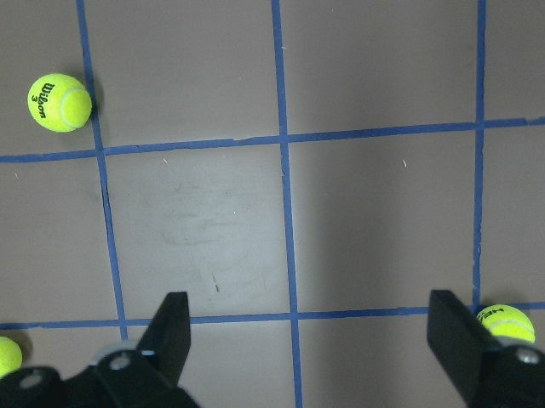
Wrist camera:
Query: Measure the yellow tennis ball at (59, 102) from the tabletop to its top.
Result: Around 6cm
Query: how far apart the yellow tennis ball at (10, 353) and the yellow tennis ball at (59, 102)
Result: Around 35cm
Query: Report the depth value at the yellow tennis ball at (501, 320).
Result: Around 47cm
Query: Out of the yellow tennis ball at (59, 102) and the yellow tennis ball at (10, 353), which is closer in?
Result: The yellow tennis ball at (59, 102)
